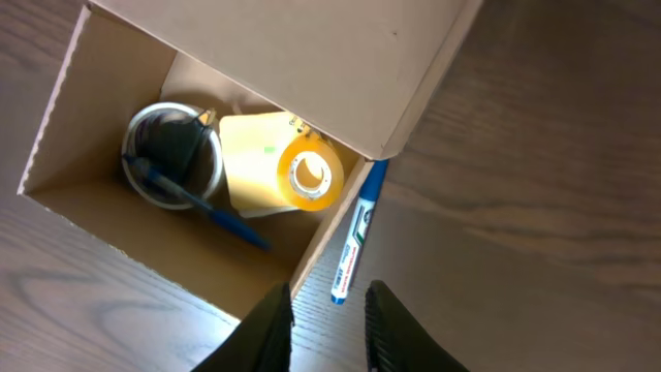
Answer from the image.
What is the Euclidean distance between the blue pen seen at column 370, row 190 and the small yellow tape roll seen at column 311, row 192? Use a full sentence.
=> A straight line from the blue pen seen at column 370, row 190 to the small yellow tape roll seen at column 311, row 192 would be 0.05 m long.
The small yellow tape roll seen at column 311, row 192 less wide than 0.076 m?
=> Yes.
